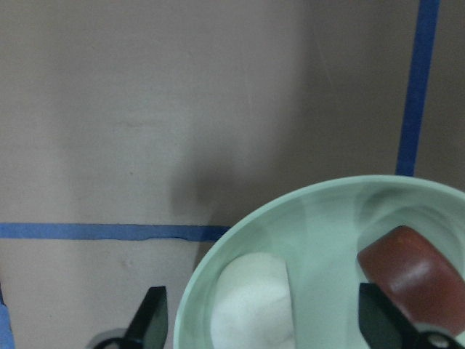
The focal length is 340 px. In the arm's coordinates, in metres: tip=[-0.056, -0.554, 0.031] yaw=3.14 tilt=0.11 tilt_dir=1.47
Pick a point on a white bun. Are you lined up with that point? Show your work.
White bun: at (251, 305)
Where the gripper would land: (260, 296)
Offset right in the picture ≈ -0.005 m
Offset up in the picture ≈ -0.002 m
Picture right, in the arm's axes = (cos(yaw), sin(yaw)) = (cos(3.14), sin(3.14)) = (-1.000, 0.002)
Picture up, in the arm's axes = (-sin(yaw), cos(yaw)) = (-0.002, -1.000)
Move = offset right * picture right + offset up * picture up = -0.005 * (-1.000, 0.002) + (-0.002) * (-0.002, -1.000) = (0.005, 0.002) m
Goal = tip + move = (-0.056, -0.554) + (0.005, 0.002) = (-0.051, -0.552) m
Length of the move = sqrt(0.005^2 + 0.002^2) = 0.005 m
Lined up (within 0.02 m)? 0.005 < 0.02, so yes
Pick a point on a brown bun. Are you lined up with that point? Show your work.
Brown bun: at (410, 273)
Where the gripper would land: (260, 296)
Offset right in the picture ≈ 0.072 m
Offset up in the picture ≈ 0.009 m
Picture right, in the arm's axes = (cos(yaw), sin(yaw)) = (cos(3.14), sin(3.14)) = (-1.000, 0.002)
Picture up, in the arm's axes = (-sin(yaw), cos(yaw)) = (-0.002, -1.000)
Move = offset right * picture right + offset up * picture up = 0.072 * (-1.000, 0.002) + 0.009 * (-0.002, -1.000) = (-0.072, -0.009) m
Goal = tip + move = (-0.056, -0.554) + (-0.072, -0.009) = (-0.128, -0.563) m
Length of the move = sqrt((-0.072)^2 + (-0.009)^2) = 0.073 m
Lined up (within 0.02 m)? 0.073 >= 0.02, so no
